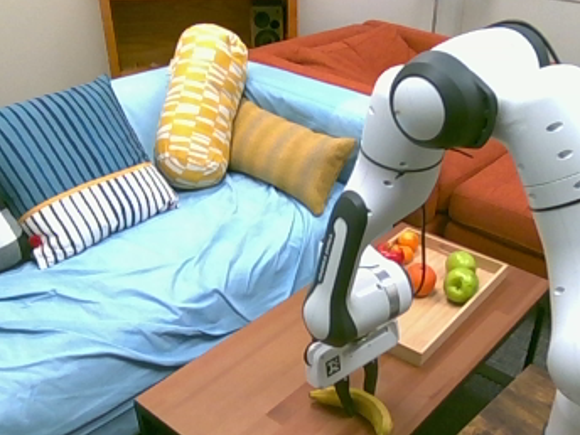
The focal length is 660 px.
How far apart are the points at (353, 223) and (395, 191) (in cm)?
7.0
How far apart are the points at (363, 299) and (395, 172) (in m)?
0.21
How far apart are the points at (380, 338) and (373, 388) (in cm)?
10.3
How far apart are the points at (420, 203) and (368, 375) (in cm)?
42.8
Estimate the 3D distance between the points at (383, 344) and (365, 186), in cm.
40.6
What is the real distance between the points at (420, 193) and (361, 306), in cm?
19.2
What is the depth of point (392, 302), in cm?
100.7
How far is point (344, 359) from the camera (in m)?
1.15
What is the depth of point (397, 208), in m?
0.88
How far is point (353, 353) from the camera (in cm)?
115.6
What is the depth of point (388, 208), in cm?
87.4
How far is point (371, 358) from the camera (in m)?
1.19
